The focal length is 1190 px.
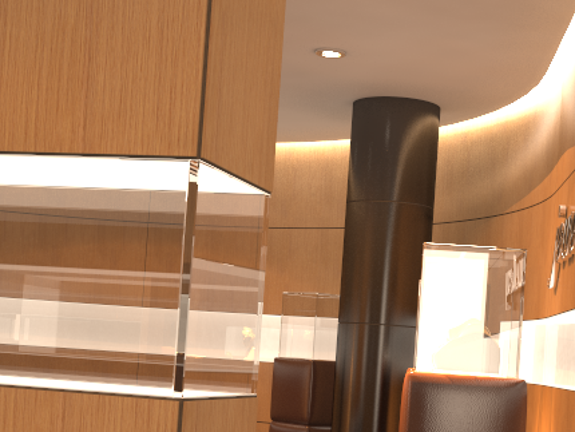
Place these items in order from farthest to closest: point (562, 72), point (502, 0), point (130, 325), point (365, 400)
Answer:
1. point (365, 400)
2. point (562, 72)
3. point (502, 0)
4. point (130, 325)

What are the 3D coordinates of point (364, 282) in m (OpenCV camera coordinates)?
(0.52, 0.45, 7.98)

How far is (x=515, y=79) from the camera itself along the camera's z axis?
735 cm

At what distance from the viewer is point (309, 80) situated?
25.7 feet

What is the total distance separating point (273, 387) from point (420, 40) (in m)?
3.37

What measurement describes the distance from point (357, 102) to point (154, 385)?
252 inches

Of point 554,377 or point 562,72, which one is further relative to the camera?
point 562,72

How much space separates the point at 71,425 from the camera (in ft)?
6.60

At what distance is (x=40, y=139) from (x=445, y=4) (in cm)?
416

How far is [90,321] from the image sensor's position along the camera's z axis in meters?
2.03

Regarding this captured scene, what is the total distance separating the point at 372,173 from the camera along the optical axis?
8060 mm

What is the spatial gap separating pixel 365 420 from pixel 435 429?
3.44 m

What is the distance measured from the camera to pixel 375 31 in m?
6.55

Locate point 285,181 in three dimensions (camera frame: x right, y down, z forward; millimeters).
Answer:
(-14, -291, 10223)

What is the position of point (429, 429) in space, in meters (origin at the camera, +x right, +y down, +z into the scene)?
(0.54, 0.82, 4.46)

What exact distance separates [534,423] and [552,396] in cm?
79

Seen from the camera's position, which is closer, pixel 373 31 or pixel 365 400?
pixel 373 31

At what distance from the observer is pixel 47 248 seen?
6.80ft

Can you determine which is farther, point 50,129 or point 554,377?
point 554,377

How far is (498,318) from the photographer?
4524 millimetres

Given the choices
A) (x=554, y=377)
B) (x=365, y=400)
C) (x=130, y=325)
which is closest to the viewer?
(x=130, y=325)

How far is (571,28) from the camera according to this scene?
6.36 meters

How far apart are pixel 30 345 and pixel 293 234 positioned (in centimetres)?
806
